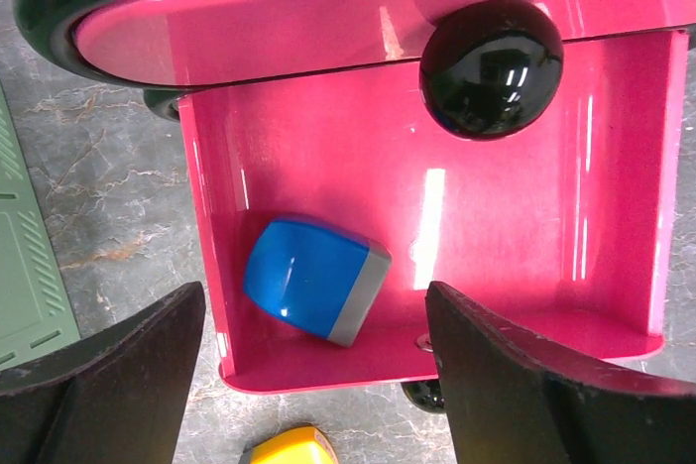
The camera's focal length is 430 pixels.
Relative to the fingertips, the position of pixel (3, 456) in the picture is lower.
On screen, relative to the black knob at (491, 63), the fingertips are lower.
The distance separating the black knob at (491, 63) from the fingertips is 9.1 cm.
